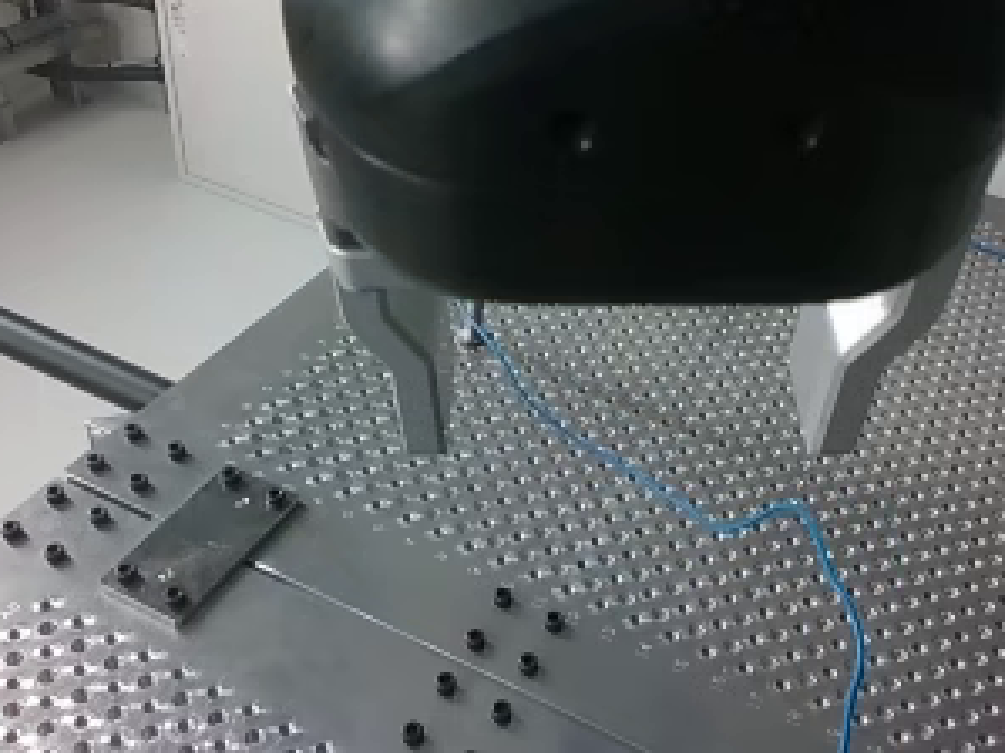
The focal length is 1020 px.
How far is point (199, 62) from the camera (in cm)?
188.7
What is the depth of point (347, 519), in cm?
56.9
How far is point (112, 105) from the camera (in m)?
2.30
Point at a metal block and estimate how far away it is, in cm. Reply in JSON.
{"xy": [173, 573], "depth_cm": 52.0}
